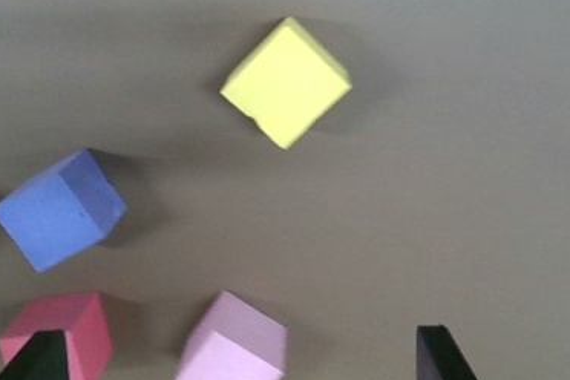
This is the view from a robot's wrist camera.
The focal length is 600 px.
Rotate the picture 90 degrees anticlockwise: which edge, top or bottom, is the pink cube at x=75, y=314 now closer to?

bottom

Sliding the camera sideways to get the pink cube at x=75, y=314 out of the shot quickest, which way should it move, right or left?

right

